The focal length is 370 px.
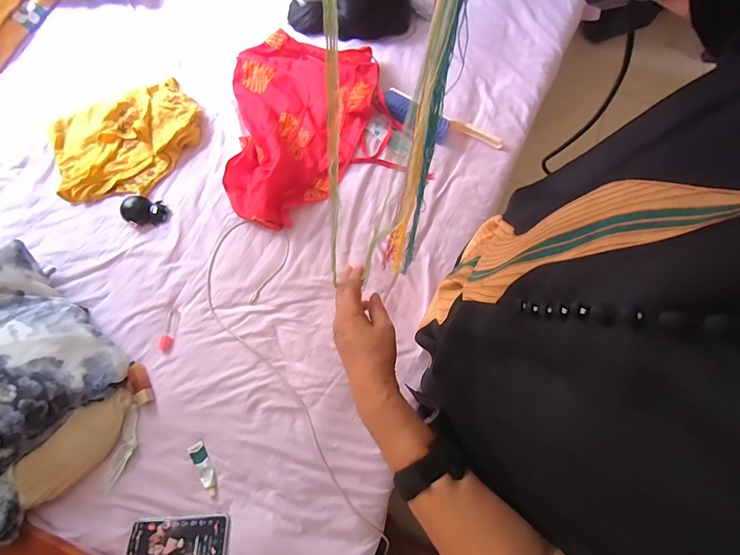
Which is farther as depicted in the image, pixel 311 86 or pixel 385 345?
pixel 311 86

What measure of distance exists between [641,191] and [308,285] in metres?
0.649

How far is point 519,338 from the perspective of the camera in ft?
0.873

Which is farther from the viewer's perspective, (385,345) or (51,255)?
(51,255)

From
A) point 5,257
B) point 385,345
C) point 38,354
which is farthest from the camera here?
point 5,257

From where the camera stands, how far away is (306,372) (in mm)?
737

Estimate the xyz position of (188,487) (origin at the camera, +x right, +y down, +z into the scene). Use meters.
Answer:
(-0.331, 0.382, 0.667)

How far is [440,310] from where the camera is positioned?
1.386 ft

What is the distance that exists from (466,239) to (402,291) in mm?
188

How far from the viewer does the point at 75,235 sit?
0.825 metres

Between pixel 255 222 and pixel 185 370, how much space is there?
33.5 cm

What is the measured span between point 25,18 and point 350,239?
110.2cm

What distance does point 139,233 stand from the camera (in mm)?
820

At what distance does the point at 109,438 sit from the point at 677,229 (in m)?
0.856

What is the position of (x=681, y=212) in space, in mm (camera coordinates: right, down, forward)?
(153, -32, 180)

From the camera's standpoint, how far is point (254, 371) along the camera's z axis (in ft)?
2.383

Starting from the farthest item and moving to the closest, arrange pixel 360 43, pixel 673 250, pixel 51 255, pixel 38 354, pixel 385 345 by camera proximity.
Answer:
pixel 360 43 → pixel 51 255 → pixel 38 354 → pixel 385 345 → pixel 673 250

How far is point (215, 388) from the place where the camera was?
0.714 metres

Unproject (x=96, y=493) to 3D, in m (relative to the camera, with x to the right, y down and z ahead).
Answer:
(-0.488, 0.385, 0.655)

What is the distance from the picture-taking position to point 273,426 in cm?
69.9

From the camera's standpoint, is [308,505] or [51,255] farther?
[51,255]

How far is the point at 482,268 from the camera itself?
347mm

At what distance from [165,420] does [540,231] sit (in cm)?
73.5
